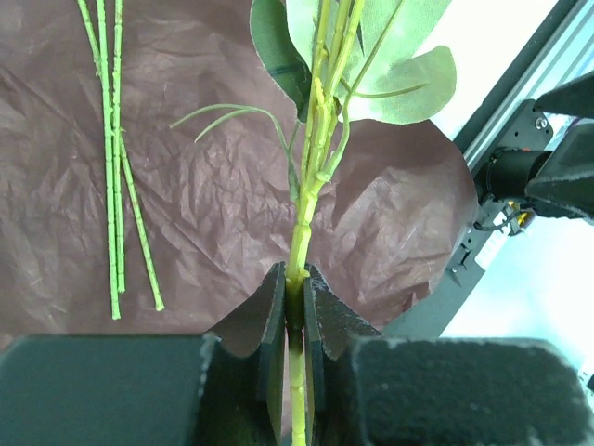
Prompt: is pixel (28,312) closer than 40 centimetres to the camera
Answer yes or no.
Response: Yes.

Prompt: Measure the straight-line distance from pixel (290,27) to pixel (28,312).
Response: 310 millimetres.

